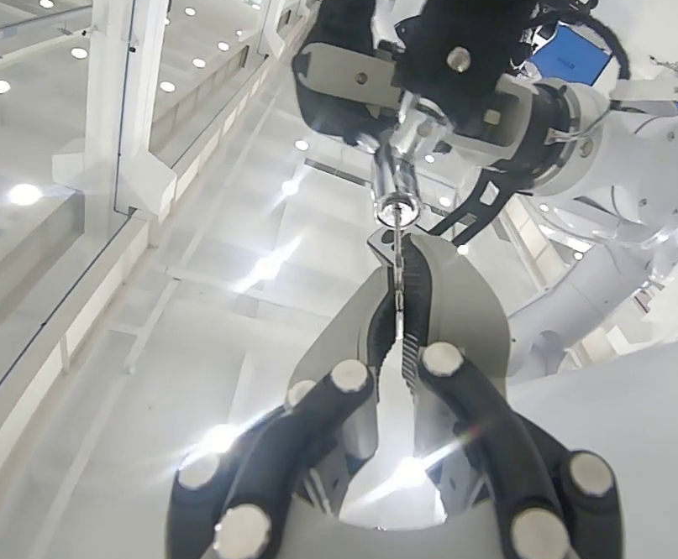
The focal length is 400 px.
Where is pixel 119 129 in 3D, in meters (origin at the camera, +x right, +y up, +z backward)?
(-2.084, 1.442, -3.944)

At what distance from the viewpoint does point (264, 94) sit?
20.820 feet

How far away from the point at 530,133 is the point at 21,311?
4.033m

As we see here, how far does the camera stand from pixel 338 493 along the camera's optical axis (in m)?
0.086

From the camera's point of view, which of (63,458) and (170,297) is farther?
(170,297)

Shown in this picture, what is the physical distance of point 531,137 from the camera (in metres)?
0.215

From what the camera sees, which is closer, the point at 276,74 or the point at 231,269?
the point at 231,269

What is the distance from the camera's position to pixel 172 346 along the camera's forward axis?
3651 mm

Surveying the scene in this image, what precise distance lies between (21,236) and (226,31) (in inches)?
177.14

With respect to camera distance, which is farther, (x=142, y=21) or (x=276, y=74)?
(x=276, y=74)

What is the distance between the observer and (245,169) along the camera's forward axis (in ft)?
17.414

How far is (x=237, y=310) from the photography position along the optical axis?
4038 millimetres

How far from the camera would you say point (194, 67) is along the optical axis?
18.492 feet

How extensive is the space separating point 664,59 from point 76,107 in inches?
213.17

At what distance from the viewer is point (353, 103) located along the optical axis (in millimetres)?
191

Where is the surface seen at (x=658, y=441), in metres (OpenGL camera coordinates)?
(0.245, -0.125, -0.282)

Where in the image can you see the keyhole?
(394, 208)

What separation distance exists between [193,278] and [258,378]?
121.9 centimetres
